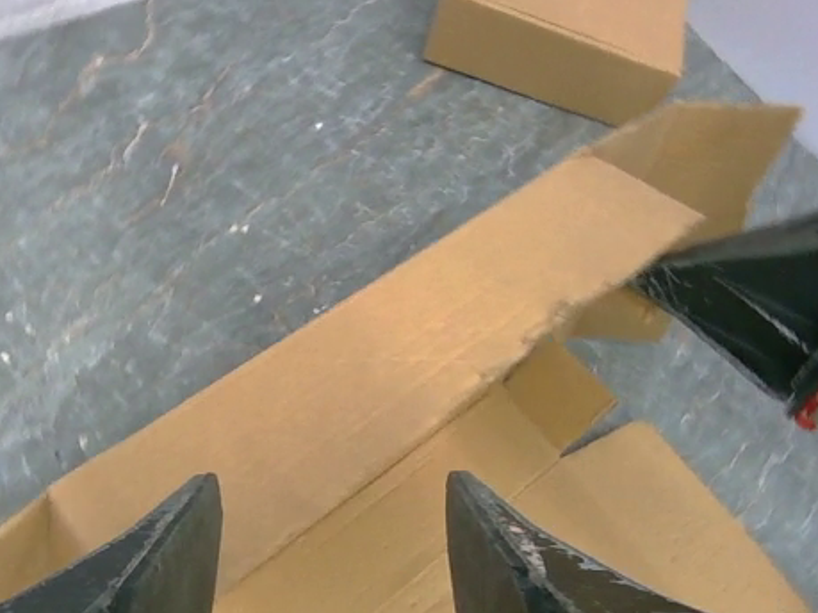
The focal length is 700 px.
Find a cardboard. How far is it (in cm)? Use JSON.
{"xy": [587, 43], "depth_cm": 49.1}
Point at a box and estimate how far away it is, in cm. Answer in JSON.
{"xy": [437, 373], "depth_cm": 22.4}
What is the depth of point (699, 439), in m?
0.458
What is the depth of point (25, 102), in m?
0.465
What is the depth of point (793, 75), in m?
0.605
